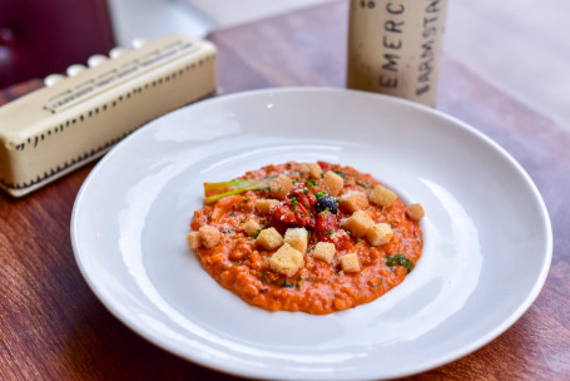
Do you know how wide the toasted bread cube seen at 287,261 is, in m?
0.018 m.

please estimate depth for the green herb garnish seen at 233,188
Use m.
0.601 m.

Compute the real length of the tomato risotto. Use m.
0.134 m.

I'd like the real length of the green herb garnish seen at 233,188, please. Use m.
0.040 m.

